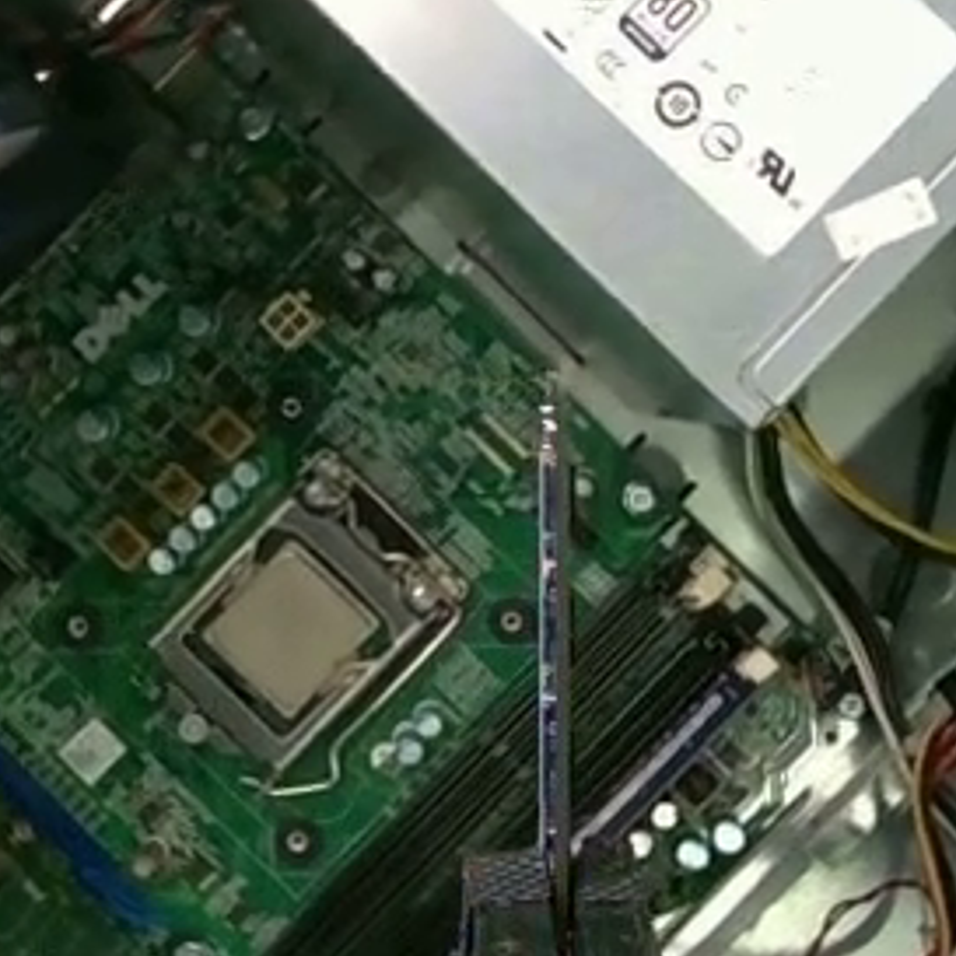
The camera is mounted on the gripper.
- In the camera image, which way does the gripper travel when it goes straight from the processor socket over to the small white tag @ [887, 215]: left or right?
- Right.
- If the small white tag @ [887, 215] were put where the processor socket is and the processor socket where the small white tag @ [887, 215] is, would the processor socket be moving toward the camera?
- Yes.
- If y coordinates were measured upward from the bottom edge of the photo, which of the small white tag @ [887, 215] or the processor socket would have the larger y?
- The small white tag.
- If the camera image is displayed rotated a half-turn, which side, right or left, would the small white tag @ [887, 215] be on relative to the processor socket?
- Left.
- If the items were listed from top to bottom as they appear in the image, would the processor socket come before the small white tag @ [887, 215]?
- No.
- If someone wrongly assumed the small white tag @ [887, 215] and the processor socket were equally far from the camera, would they overestimate or underestimate how big the small white tag @ [887, 215] is compared with the processor socket?
- Overestimate.
